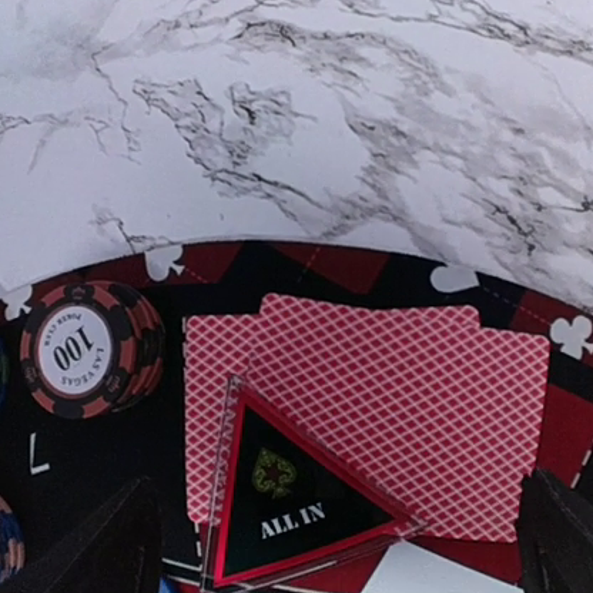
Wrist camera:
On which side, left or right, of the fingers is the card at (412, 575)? right
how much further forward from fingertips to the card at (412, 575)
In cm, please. 0.7 centimetres
